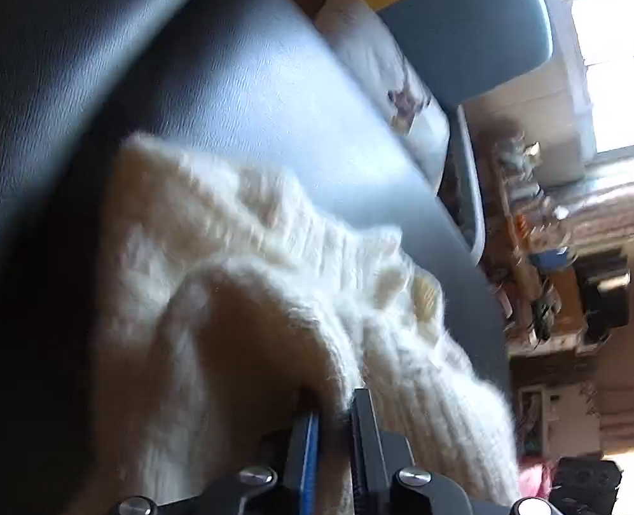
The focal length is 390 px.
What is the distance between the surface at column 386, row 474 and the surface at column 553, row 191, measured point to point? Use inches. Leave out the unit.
74.1

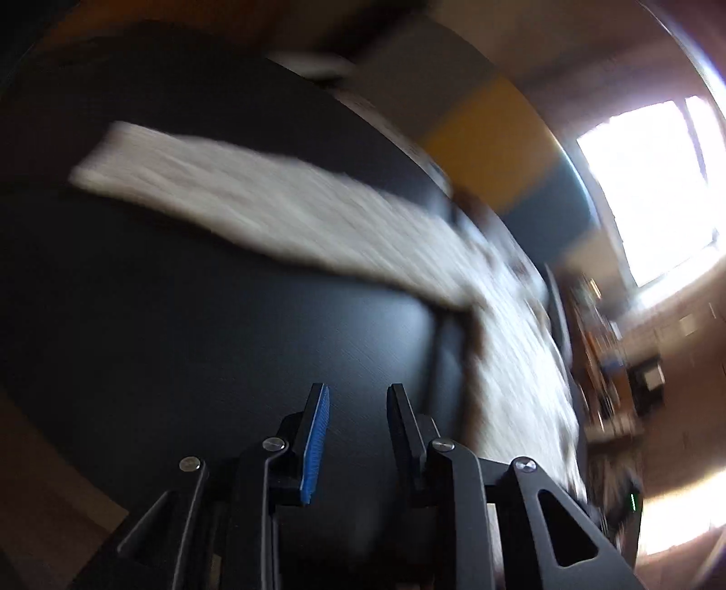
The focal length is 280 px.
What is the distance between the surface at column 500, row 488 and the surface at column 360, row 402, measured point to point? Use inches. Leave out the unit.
5.5

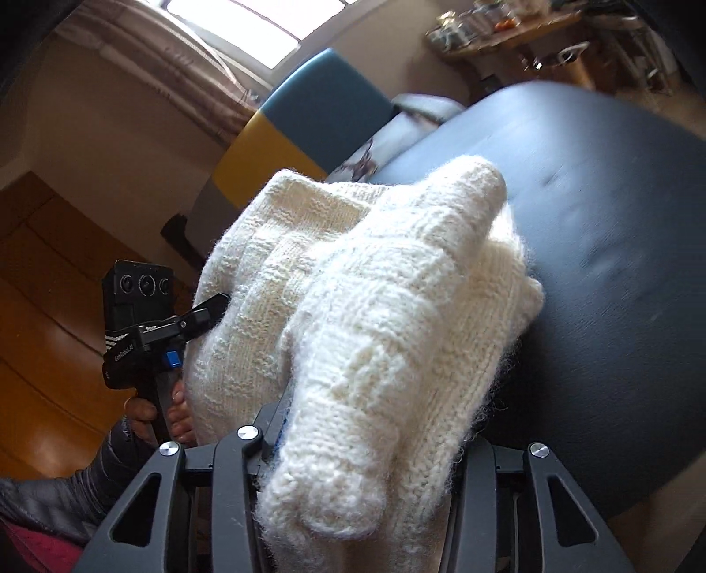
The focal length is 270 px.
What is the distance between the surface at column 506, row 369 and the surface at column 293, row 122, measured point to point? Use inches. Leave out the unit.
41.8

